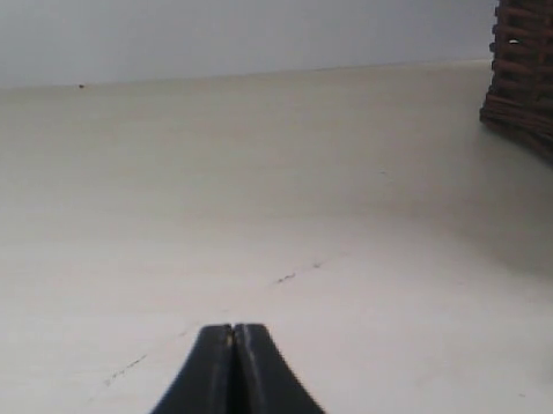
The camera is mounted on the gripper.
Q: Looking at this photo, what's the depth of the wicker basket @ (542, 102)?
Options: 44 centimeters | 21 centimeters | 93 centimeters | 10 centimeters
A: 44 centimeters
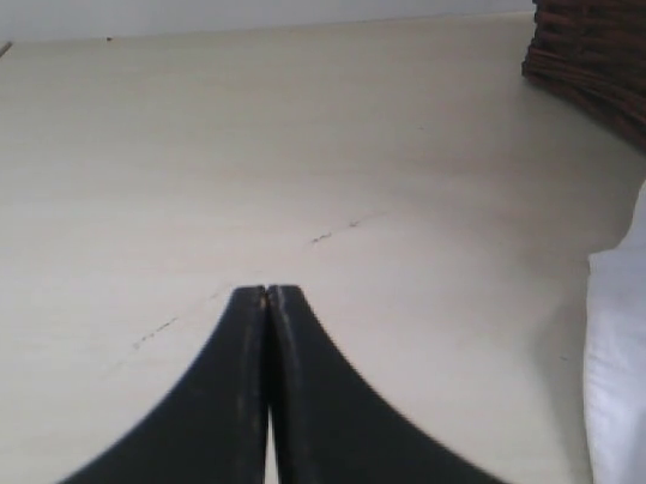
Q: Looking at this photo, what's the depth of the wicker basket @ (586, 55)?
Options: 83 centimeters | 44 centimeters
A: 44 centimeters
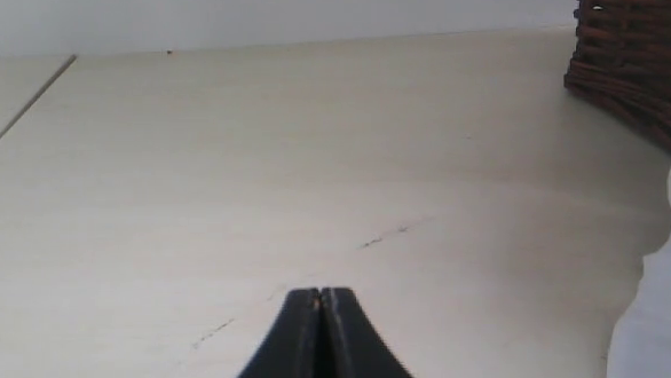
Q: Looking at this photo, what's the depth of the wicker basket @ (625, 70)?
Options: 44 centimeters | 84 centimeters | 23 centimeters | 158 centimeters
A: 44 centimeters
